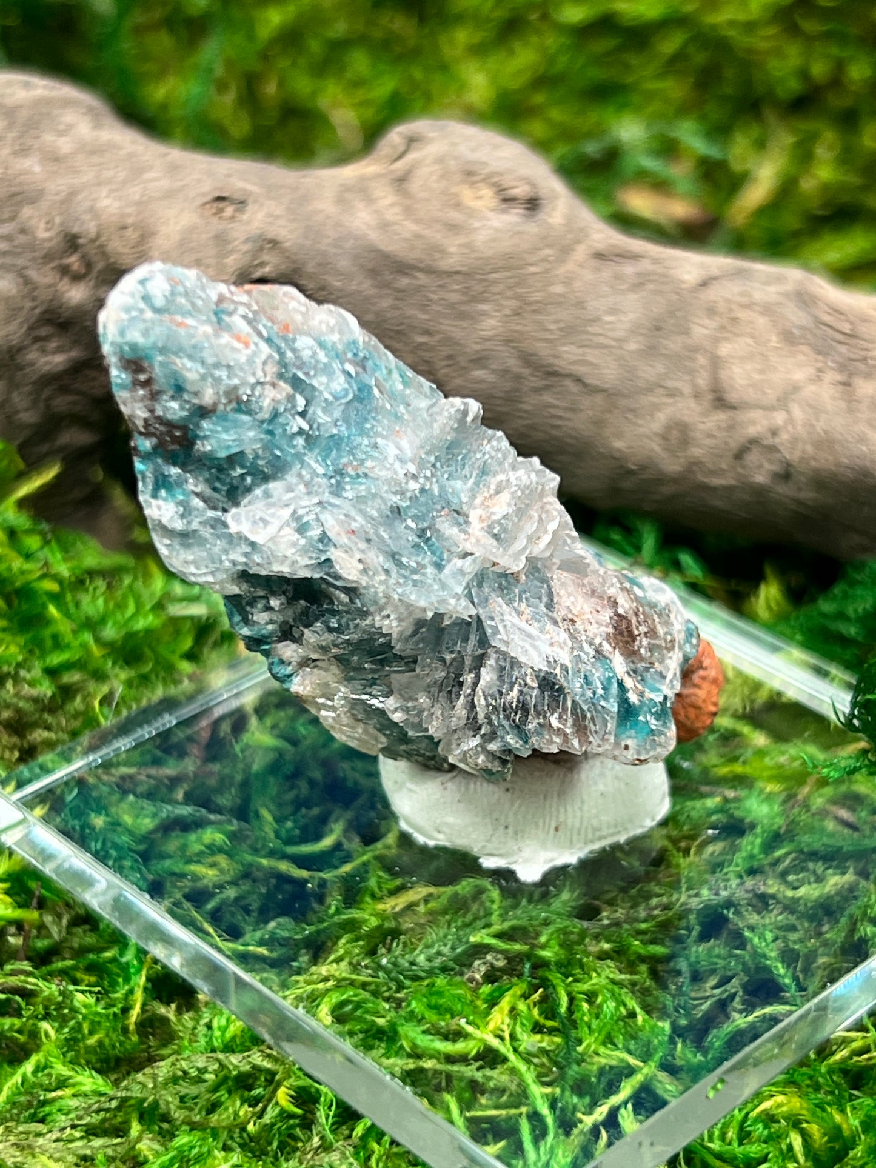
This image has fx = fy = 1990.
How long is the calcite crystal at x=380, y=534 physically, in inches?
1.1 in
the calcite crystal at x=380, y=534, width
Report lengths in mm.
13 mm
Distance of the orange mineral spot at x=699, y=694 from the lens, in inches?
3.2 in
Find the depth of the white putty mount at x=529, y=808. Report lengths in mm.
84 mm
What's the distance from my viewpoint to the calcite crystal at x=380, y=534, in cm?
7.4 cm
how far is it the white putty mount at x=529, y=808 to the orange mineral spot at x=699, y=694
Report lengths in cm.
0.9 cm
